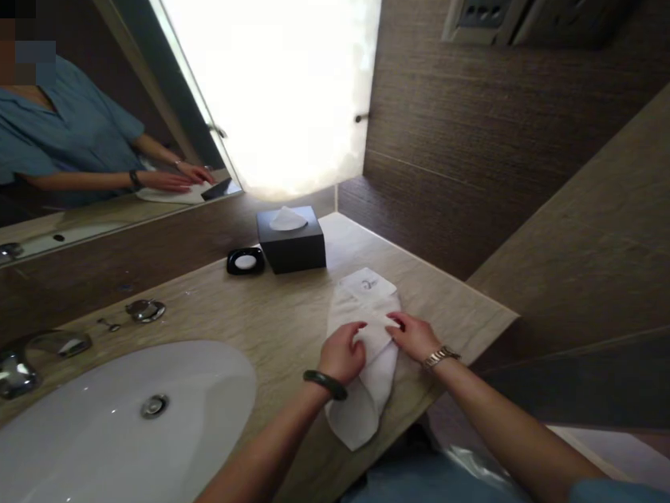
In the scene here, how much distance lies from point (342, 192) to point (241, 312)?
49.2 centimetres

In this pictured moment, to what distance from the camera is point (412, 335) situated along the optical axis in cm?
41.3

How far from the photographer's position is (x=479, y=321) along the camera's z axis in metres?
0.52

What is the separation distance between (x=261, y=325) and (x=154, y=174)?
719 millimetres

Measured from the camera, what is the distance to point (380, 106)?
1.531 ft

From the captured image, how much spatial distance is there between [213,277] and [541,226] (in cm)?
66.3

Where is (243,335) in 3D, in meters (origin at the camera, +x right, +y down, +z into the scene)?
(-0.179, 0.217, 0.485)

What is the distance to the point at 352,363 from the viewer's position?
34.4 centimetres

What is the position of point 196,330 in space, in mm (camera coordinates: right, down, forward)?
(-287, 217, 515)

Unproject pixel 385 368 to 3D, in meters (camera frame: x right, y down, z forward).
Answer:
(0.087, 0.270, 0.428)

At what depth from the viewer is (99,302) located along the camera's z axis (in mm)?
536

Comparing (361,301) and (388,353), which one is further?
(361,301)

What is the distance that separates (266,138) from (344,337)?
0.46 meters

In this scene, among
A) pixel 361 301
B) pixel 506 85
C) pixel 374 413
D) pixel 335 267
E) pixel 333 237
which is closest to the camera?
pixel 506 85

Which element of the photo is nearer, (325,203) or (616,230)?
(616,230)

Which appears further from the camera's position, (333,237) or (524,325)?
(333,237)

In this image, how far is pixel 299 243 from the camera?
546mm

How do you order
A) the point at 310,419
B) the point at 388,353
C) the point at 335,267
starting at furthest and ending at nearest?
the point at 335,267 > the point at 388,353 > the point at 310,419

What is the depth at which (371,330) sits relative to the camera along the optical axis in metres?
0.47

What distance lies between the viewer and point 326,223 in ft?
2.56

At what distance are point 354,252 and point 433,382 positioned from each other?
411 millimetres

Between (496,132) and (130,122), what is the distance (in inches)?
43.91

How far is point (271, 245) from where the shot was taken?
0.53 m
